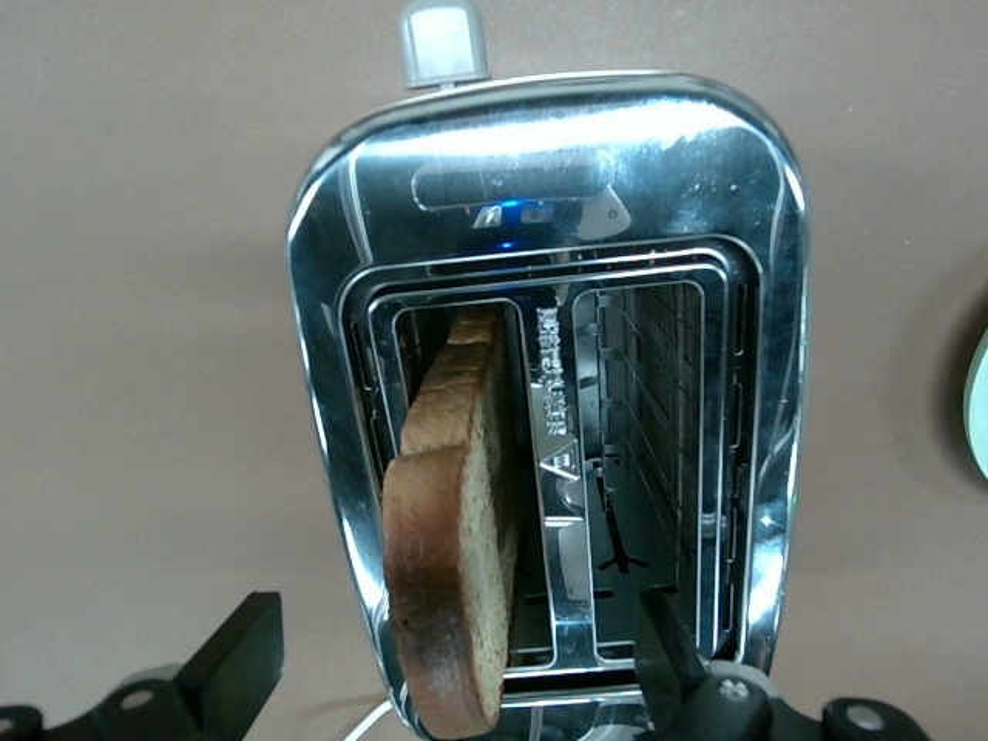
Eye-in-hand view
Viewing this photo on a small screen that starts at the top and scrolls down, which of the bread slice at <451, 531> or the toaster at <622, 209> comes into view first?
the toaster
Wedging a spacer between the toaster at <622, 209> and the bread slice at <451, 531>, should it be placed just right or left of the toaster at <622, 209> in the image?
left
